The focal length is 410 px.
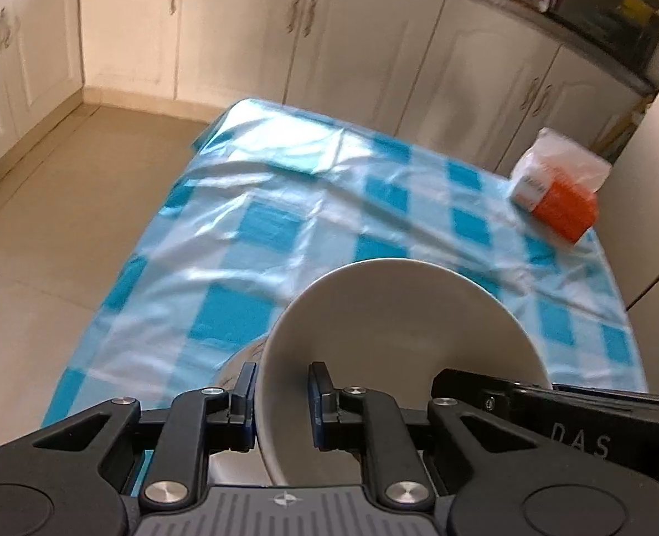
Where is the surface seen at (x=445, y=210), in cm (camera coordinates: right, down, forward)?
(12.4, -6.1, 42.6)

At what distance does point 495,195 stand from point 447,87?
76.8 centimetres

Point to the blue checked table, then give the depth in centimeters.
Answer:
(289, 221), 35.4 centimeters

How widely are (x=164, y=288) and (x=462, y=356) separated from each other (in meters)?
0.21

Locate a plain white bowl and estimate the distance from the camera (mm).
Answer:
(400,332), 166 mm

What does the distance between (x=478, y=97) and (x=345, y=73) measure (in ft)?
1.31

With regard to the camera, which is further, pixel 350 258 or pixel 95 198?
pixel 95 198

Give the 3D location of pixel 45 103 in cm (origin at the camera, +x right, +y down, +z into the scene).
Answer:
(-89.7, -53.8, 102.1)

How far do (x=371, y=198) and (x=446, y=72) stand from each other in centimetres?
87.2

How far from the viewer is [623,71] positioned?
3.037ft

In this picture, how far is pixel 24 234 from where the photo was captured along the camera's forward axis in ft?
2.80

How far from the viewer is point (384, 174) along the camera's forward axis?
440 mm

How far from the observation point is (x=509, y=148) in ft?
3.96

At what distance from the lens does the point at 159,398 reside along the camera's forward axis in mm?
224

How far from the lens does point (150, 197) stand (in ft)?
3.43

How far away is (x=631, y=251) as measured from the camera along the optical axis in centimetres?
73.8

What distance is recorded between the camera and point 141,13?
39.09 inches

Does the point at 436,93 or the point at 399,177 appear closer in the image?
the point at 399,177

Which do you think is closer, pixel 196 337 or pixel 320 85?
pixel 196 337
